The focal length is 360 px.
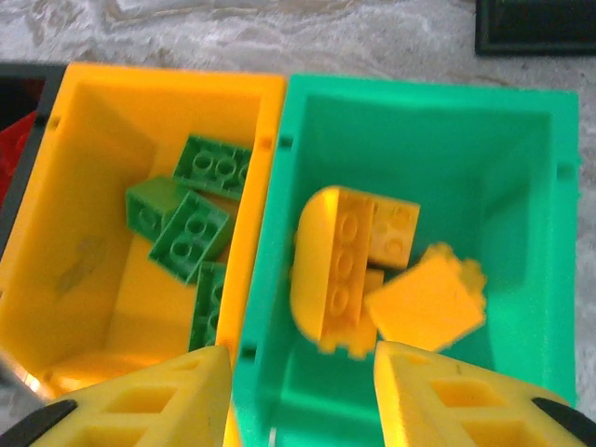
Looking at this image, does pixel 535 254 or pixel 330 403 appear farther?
pixel 330 403

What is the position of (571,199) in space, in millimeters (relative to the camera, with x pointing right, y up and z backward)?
(103, 9, -137)

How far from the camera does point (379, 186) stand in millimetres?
225

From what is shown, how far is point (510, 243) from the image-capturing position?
167 mm

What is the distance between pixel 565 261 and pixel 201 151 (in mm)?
197

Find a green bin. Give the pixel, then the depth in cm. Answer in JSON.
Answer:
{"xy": [521, 186], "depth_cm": 16.2}

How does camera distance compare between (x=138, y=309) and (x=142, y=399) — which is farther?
(x=138, y=309)

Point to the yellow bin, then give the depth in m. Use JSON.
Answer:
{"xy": [85, 186], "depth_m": 0.199}

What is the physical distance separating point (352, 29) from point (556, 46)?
12.8 centimetres

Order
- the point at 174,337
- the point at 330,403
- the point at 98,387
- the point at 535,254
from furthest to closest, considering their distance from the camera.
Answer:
the point at 174,337, the point at 330,403, the point at 535,254, the point at 98,387

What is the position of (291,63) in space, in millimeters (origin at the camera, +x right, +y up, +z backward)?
(-5, 114, -258)

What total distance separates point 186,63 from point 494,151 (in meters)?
0.222

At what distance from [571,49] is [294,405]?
0.867 feet

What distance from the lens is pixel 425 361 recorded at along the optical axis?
78 mm

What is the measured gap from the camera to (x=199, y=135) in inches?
8.89

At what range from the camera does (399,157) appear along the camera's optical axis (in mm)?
205

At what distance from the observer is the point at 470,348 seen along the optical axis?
7.77 inches

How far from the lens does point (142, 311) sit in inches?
9.16

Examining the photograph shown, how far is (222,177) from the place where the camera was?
22.1cm
